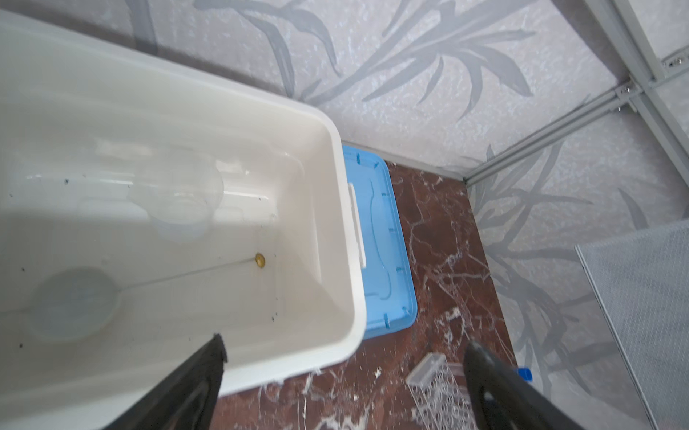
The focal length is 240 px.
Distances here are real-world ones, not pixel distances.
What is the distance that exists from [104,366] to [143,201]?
16.5 centimetres

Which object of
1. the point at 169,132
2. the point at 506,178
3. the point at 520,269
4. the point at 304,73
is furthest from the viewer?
the point at 506,178

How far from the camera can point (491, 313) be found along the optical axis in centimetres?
59.1

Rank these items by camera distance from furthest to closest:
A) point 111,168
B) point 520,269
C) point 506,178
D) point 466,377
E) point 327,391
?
point 506,178 → point 520,269 → point 327,391 → point 111,168 → point 466,377

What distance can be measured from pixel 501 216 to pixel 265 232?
66.8cm

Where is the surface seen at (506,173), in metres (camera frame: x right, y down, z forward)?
(0.466, -0.111, 0.708)

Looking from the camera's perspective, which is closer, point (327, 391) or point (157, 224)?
point (157, 224)

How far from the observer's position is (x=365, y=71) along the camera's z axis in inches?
16.36

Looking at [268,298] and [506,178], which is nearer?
[268,298]

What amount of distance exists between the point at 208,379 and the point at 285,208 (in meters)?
0.29

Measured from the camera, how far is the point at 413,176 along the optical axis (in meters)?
0.62

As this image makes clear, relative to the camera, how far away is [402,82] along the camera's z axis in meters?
0.45

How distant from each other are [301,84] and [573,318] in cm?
74.8

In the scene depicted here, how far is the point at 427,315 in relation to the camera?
487 millimetres

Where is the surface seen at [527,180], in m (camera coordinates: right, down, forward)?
(0.492, -0.088, 0.661)

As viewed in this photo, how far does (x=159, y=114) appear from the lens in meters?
0.23

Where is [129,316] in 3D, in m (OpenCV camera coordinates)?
(-0.234, 0.104, 0.264)

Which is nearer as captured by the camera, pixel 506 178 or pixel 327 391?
pixel 327 391

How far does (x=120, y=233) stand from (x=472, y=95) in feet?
2.01

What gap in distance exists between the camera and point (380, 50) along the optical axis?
38.7 centimetres

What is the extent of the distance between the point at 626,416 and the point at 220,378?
2.549 ft

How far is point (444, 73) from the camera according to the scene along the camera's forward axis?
440mm

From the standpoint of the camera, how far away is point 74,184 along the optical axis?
275mm
